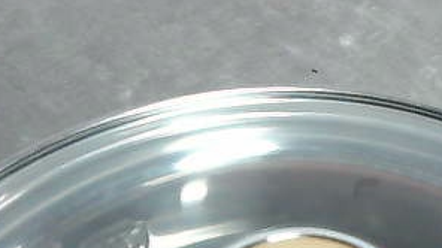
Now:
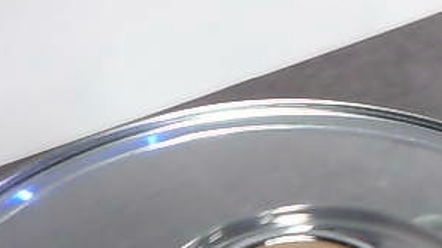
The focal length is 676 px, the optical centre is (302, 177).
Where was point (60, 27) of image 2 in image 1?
out of view
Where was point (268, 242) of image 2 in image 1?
moved
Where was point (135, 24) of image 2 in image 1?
out of view
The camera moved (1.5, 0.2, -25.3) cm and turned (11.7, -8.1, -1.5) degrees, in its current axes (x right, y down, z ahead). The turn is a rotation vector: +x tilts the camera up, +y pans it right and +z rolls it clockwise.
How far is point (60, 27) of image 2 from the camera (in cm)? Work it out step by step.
Match in image 1: out of view, so can't triangulate
Depth ≈ 75.0 cm
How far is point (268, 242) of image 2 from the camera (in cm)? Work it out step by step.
Match in image 1: it moved, so can't triangulate
Depth ≈ 11.1 cm
